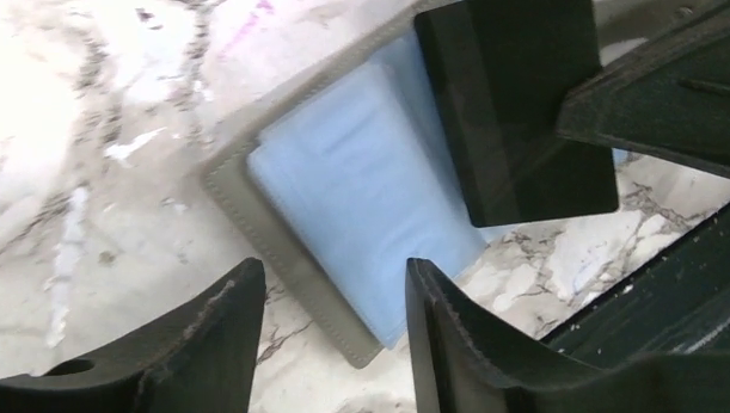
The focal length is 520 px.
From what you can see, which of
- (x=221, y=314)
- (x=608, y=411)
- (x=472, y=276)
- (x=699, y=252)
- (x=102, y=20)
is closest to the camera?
(x=608, y=411)

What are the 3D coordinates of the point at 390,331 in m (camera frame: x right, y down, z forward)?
(0.010, 0.051, 0.213)

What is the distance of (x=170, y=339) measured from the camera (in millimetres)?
86

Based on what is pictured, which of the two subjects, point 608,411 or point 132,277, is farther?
point 132,277

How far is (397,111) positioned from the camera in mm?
195

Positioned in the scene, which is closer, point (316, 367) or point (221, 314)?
point (221, 314)

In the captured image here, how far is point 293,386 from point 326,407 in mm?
20

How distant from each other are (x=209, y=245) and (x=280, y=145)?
47mm

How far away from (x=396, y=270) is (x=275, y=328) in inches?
2.15

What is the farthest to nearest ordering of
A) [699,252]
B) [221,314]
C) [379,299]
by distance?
1. [699,252]
2. [379,299]
3. [221,314]

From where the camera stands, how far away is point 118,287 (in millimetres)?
187

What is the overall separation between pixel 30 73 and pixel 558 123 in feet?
0.551

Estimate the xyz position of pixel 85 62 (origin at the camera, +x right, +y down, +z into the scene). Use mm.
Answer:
(-91, -47, 166)

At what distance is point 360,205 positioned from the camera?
19.8 centimetres

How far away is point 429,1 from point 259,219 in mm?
105

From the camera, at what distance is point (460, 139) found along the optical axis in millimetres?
181

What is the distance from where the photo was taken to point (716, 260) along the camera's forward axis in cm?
28.4

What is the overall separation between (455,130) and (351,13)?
58mm

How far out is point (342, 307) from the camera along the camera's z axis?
217mm

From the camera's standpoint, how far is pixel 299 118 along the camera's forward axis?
0.185 meters

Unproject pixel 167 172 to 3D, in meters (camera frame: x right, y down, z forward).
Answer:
(-0.070, -0.012, 0.182)

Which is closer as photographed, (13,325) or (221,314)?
(221,314)

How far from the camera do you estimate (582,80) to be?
0.162 metres
